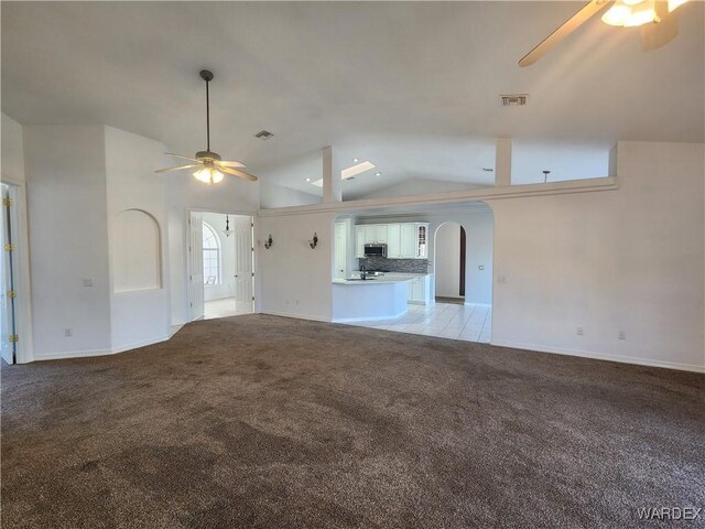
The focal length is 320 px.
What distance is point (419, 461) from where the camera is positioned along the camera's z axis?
2258 millimetres

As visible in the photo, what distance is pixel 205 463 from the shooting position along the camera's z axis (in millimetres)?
2232

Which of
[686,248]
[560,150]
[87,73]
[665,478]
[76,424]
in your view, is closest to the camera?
[665,478]

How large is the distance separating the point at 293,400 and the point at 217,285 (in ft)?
25.4

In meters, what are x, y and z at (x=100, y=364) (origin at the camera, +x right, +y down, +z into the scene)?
(-3.28, 1.30, 4.17)

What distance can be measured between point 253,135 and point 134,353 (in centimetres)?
383

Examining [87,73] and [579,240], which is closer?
[87,73]

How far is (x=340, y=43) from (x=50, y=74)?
3069 millimetres

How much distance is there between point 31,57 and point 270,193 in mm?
5025

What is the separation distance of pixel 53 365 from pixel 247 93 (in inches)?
169

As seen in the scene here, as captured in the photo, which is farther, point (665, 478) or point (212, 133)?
point (212, 133)

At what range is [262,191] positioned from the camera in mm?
7801

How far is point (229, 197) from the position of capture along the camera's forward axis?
710 centimetres

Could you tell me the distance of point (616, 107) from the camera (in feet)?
11.4

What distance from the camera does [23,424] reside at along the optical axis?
274 cm

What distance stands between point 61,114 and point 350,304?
538cm

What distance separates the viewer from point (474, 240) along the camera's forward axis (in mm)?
9062

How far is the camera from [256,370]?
397 cm

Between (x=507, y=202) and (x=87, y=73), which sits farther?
(x=507, y=202)

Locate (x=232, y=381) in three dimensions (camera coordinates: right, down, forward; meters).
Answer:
(-1.36, 1.33, 3.63)

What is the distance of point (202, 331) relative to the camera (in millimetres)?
6016

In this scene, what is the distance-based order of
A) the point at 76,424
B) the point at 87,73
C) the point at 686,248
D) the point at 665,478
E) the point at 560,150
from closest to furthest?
the point at 665,478 → the point at 76,424 → the point at 87,73 → the point at 686,248 → the point at 560,150

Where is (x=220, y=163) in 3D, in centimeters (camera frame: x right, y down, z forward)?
(-147, -113, 359)
